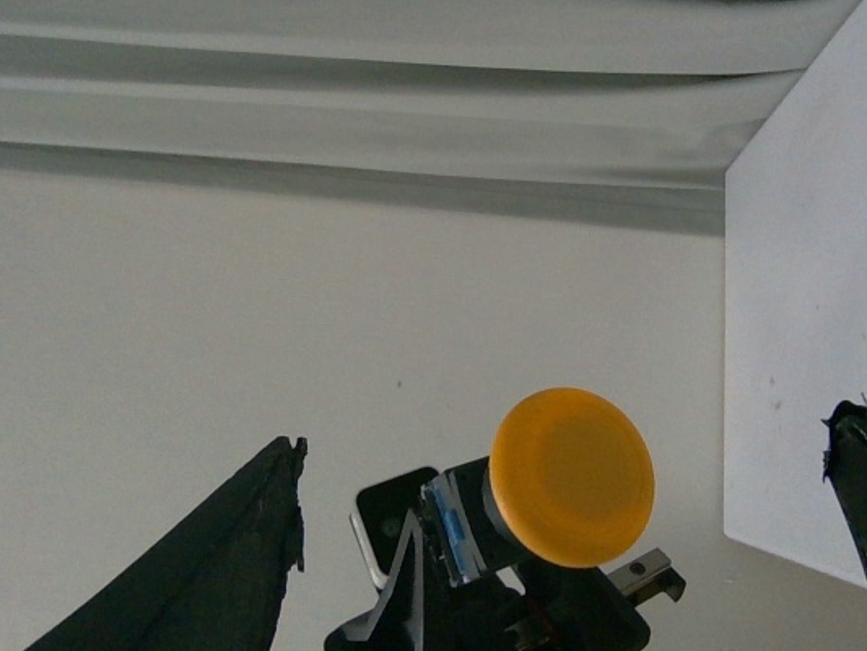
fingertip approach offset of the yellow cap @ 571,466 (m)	0.03
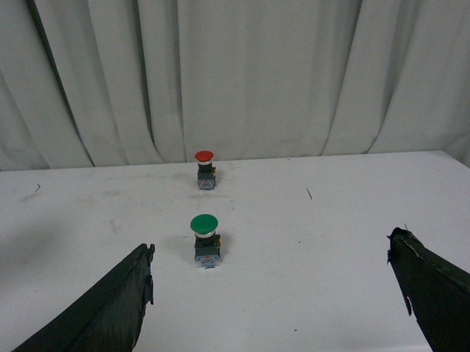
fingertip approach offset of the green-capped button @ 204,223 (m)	0.24
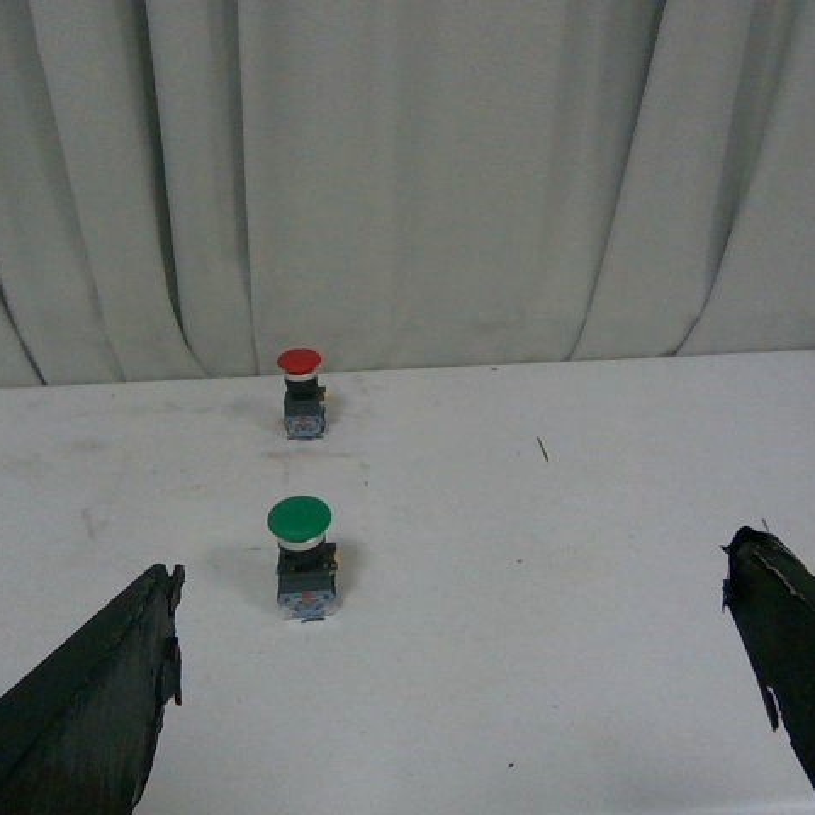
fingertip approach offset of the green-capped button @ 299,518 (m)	0.24
